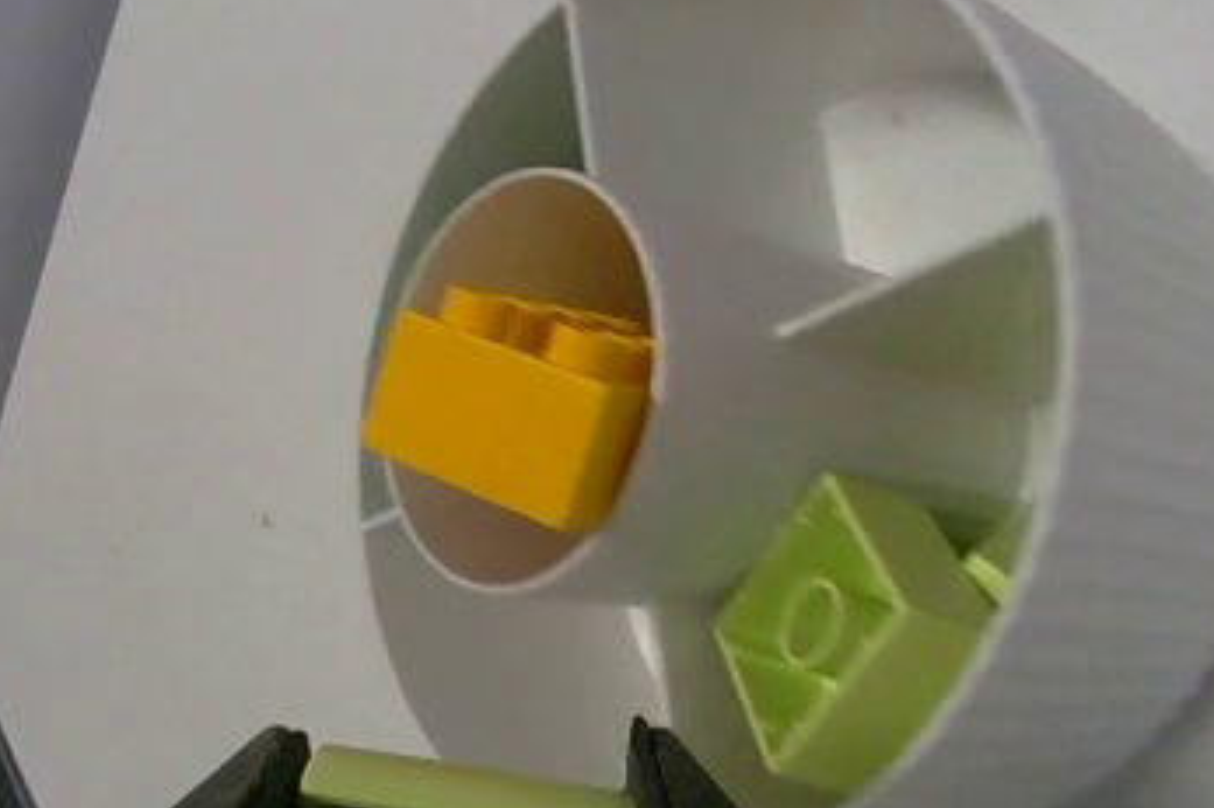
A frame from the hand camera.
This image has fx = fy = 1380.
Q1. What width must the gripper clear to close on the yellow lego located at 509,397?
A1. About 3.5 centimetres.

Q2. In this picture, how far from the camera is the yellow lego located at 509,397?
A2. Its depth is about 17.3 centimetres.

